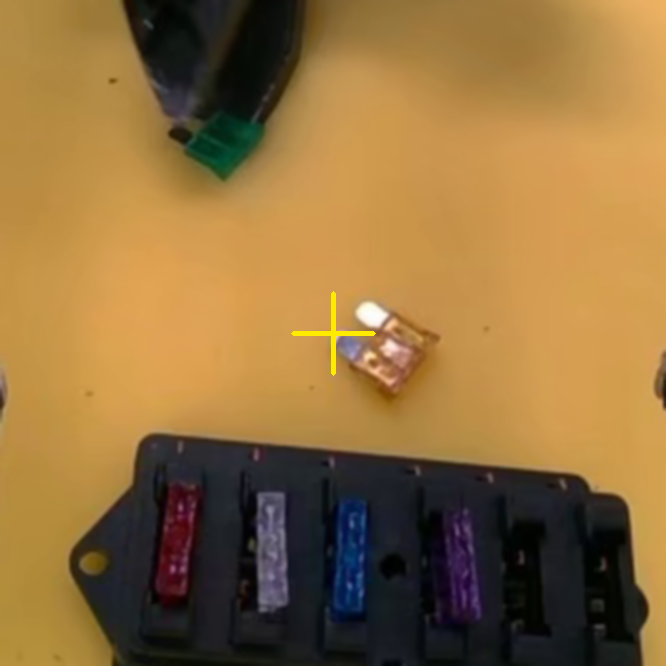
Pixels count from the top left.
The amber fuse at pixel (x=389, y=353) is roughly 17 millimetres across.
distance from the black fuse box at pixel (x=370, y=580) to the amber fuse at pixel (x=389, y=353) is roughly 58 millimetres
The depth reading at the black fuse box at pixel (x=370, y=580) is 166 millimetres.
